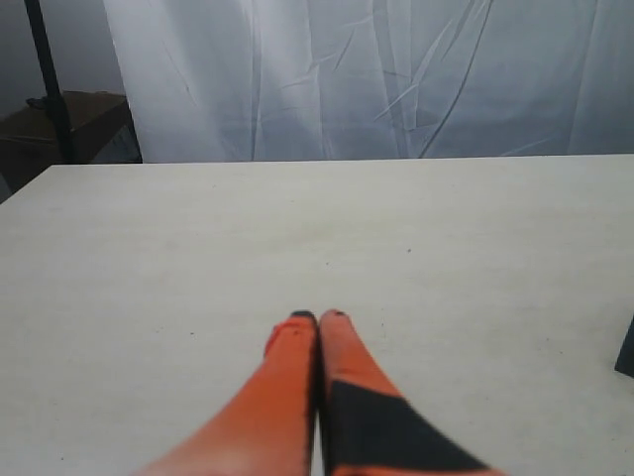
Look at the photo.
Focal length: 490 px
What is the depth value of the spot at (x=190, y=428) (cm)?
32.8 centimetres
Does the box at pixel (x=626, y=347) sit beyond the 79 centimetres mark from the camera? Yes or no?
no
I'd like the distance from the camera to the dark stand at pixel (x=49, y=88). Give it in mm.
778 millimetres
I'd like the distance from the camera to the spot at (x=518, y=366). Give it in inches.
14.4 inches
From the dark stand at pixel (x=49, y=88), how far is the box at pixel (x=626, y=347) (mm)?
825 millimetres
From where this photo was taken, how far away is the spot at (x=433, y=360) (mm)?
373 millimetres
